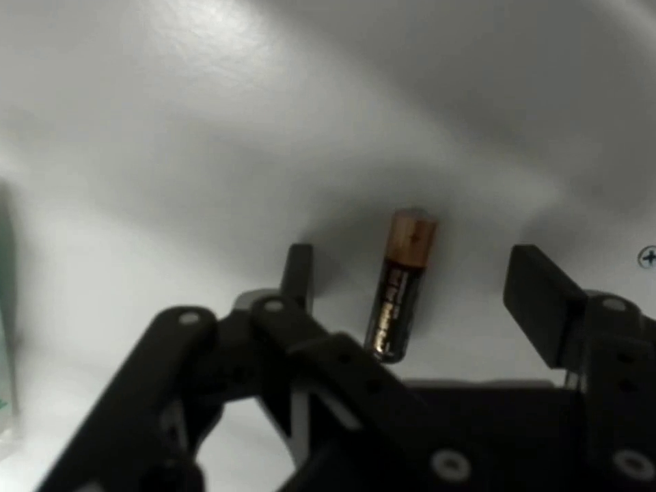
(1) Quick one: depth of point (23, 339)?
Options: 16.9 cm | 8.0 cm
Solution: 16.9 cm
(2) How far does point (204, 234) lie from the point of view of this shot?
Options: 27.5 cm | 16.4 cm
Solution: 16.4 cm
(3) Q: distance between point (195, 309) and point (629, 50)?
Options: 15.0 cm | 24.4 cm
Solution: 15.0 cm
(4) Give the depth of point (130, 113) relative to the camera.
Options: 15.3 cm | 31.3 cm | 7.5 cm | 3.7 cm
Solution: 15.3 cm
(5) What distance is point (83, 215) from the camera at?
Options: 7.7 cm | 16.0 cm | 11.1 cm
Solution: 16.0 cm
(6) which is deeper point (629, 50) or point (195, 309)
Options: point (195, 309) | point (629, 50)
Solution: point (629, 50)
